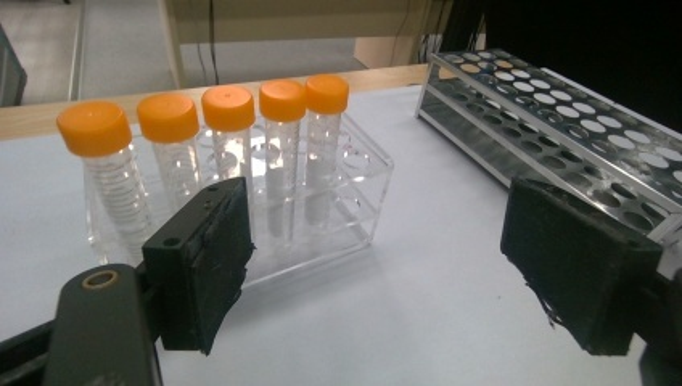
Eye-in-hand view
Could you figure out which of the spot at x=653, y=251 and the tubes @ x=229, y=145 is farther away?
the tubes @ x=229, y=145
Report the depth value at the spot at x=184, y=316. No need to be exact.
about 7 centimeters
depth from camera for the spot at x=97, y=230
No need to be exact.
about 15 centimeters
